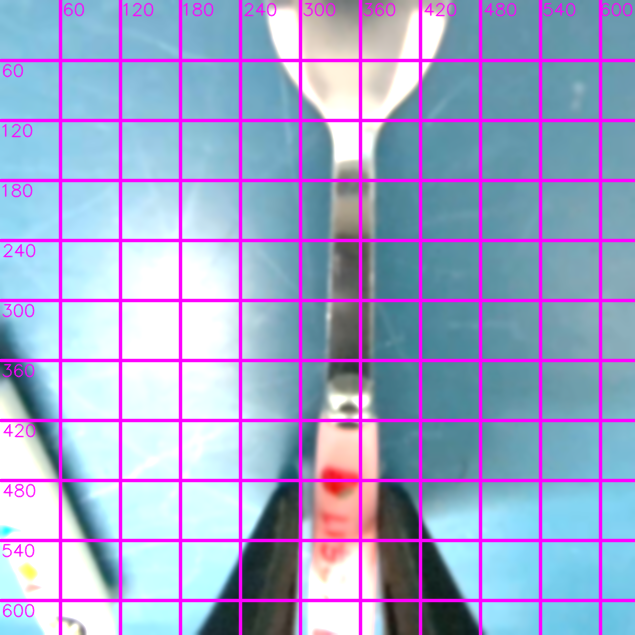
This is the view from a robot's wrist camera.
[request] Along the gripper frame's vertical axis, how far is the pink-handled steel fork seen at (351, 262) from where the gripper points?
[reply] 2.3in up
